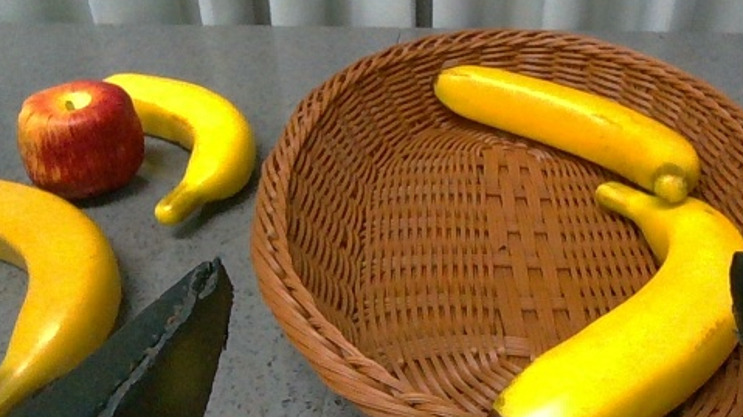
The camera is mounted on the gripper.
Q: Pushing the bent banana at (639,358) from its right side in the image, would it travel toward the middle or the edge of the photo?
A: the middle
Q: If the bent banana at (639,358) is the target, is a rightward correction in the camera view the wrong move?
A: no
